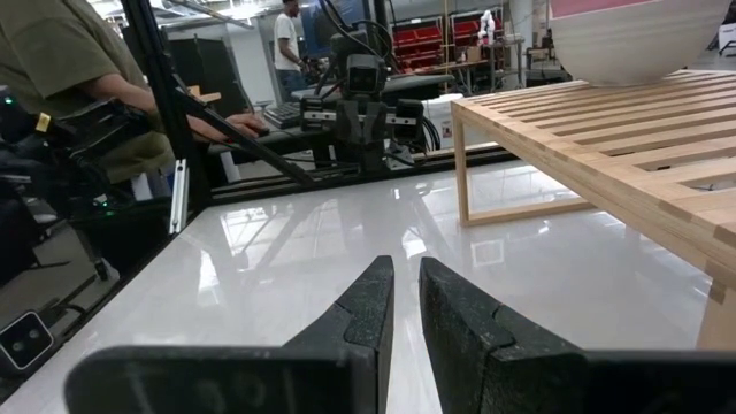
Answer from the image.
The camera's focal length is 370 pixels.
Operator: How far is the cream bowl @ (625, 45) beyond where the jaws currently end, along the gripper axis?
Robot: Roughly 29.4 centimeters ahead of the tips.
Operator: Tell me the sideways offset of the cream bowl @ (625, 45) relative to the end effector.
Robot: Looks like 23.3 centimeters right.
